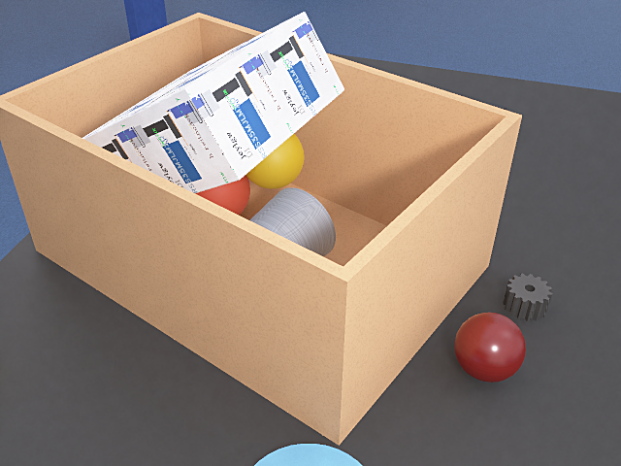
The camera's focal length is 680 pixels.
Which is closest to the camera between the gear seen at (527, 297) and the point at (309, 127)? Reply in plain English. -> The gear seen at (527, 297), it seems.
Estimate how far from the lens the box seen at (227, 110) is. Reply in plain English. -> 51.6 cm or so.
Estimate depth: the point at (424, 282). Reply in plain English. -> Depth: 53.8 cm.
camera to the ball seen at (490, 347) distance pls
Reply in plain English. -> About 53.5 cm from the camera.
